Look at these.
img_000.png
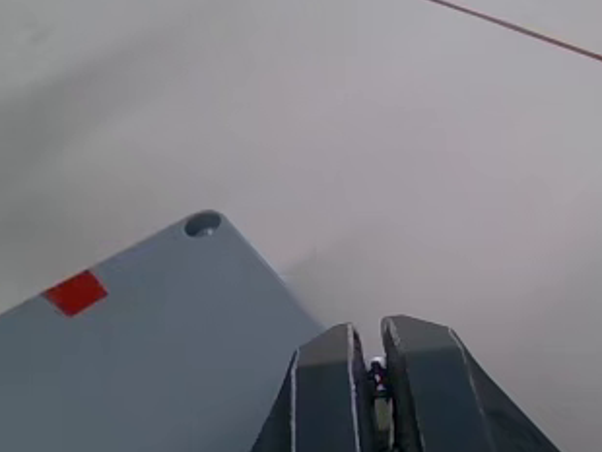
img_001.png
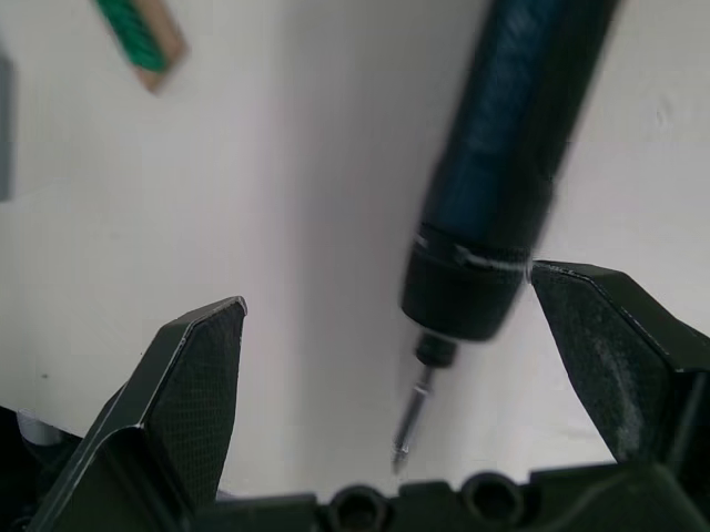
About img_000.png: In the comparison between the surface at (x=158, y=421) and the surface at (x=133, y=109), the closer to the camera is the surface at (x=158, y=421).
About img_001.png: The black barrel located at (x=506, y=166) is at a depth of 12.6cm.
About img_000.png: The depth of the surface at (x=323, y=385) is 8.6cm.
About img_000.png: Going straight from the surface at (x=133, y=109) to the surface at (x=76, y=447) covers 20.1cm.
